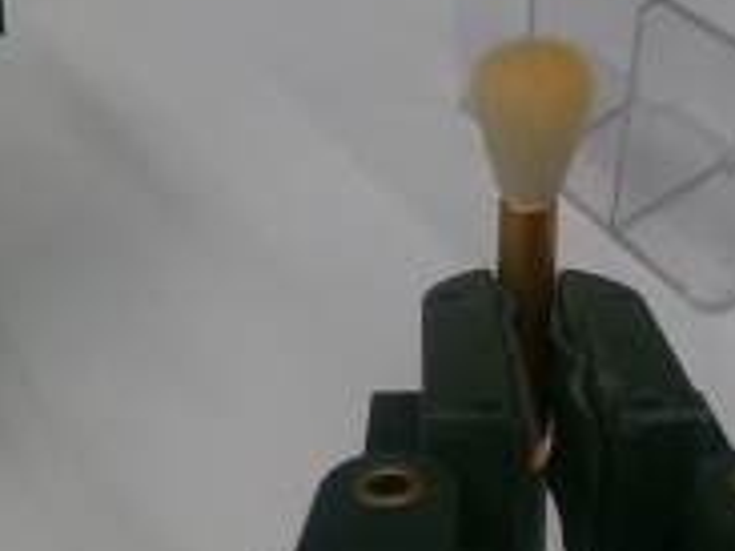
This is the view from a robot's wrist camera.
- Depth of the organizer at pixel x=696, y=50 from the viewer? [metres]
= 0.195
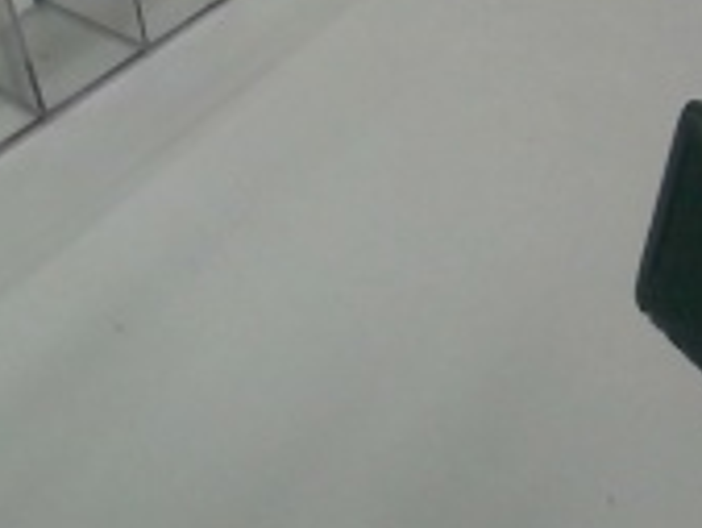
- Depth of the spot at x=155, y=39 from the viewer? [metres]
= 0.273
